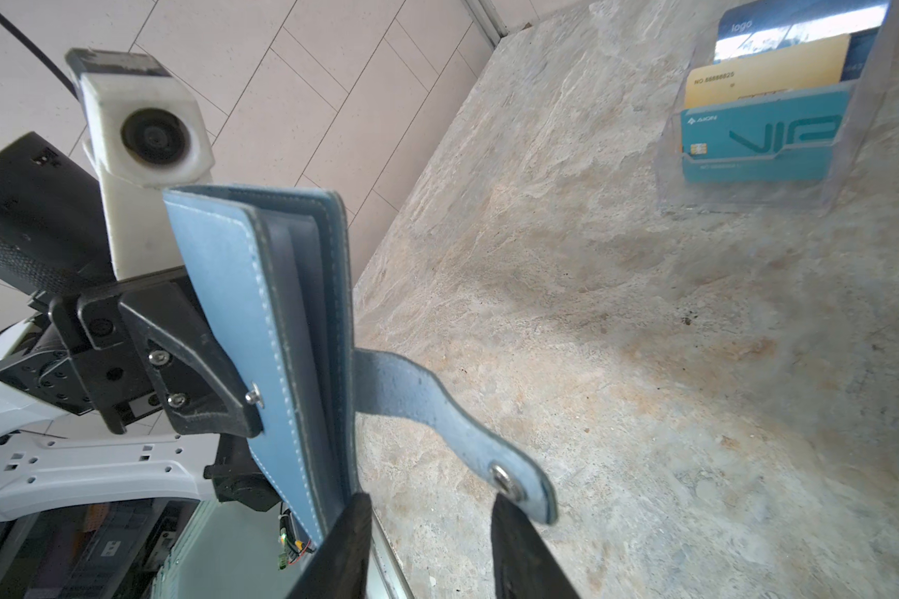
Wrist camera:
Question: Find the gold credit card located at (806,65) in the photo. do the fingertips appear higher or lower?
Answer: lower

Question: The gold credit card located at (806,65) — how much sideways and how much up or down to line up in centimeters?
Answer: 25.3 centimeters right; 12.0 centimeters up

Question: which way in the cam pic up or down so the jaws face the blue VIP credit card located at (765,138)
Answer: up

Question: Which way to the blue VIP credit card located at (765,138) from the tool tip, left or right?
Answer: right

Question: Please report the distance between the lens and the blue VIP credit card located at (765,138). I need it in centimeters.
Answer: 24.7 centimeters

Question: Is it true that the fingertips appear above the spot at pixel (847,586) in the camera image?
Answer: yes

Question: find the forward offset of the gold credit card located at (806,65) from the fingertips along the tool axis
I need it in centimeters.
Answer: 21.0 centimeters

